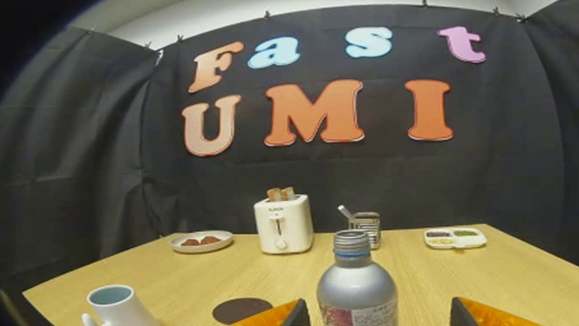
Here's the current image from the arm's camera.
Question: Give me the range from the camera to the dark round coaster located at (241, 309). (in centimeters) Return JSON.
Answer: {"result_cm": 39.5}

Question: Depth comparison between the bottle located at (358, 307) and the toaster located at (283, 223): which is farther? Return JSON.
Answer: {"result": "toaster"}

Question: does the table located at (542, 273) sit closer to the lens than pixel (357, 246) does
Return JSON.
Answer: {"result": false}

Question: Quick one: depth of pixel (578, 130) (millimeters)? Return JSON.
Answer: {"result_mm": 541}

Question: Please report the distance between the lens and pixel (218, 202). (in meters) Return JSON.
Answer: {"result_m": 1.067}

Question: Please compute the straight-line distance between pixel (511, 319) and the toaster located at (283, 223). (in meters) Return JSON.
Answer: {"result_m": 0.635}

